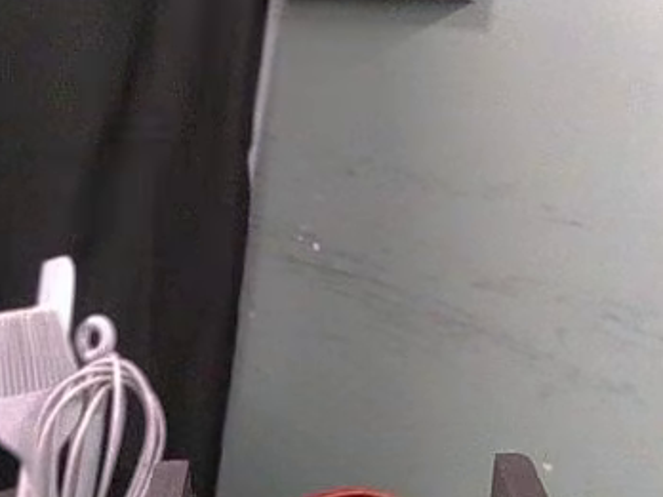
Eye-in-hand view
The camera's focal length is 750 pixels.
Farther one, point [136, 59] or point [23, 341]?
Looks like point [136, 59].
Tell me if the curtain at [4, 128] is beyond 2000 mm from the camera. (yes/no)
No
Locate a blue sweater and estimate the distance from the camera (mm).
No blue sweater in view, so I can't say.
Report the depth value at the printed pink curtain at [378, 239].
The camera can't see the printed pink curtain from here.
